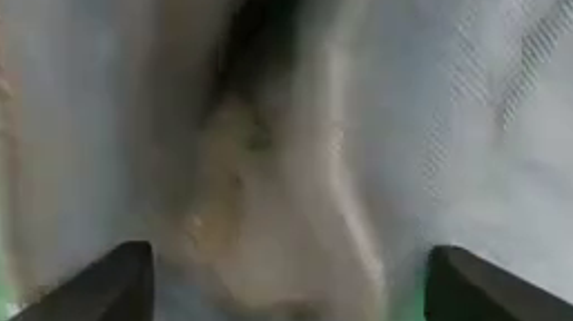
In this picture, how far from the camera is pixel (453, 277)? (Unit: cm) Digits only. 9.7
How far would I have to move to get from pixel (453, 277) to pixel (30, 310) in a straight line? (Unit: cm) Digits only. 5.4
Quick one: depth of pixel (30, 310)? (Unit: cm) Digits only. 7.8
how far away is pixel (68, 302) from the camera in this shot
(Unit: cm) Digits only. 8.2
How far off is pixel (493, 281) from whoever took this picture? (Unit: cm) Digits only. 9.4
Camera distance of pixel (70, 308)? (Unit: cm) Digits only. 8.0
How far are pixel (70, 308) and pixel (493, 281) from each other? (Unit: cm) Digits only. 5.2
